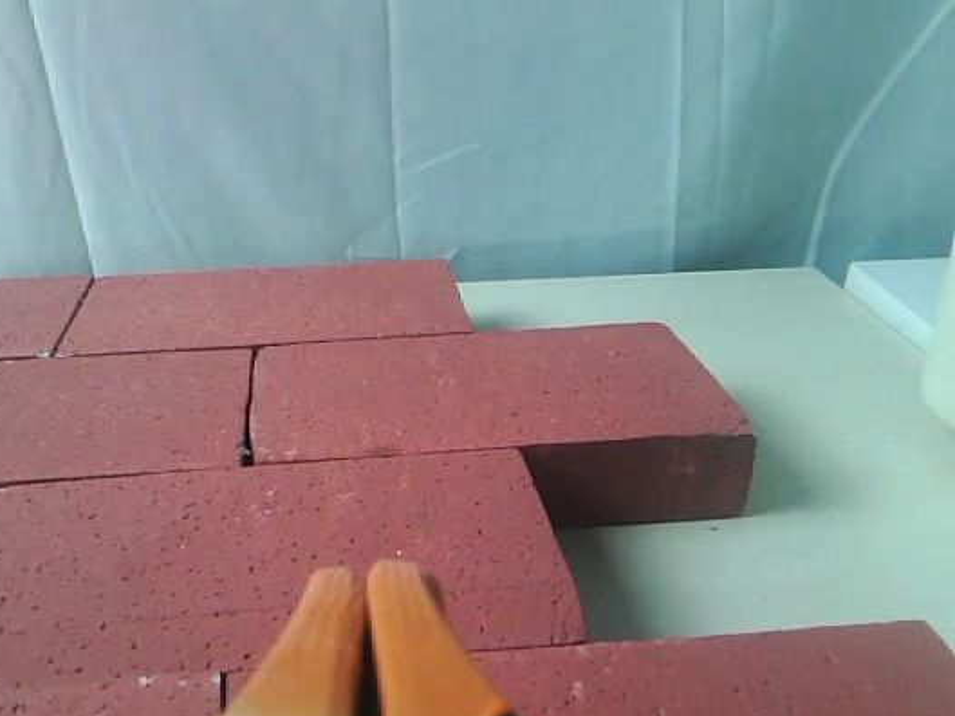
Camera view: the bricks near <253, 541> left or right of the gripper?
Left.

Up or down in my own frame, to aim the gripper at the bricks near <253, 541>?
Down.

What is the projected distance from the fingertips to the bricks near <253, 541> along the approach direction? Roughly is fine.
21 centimetres.

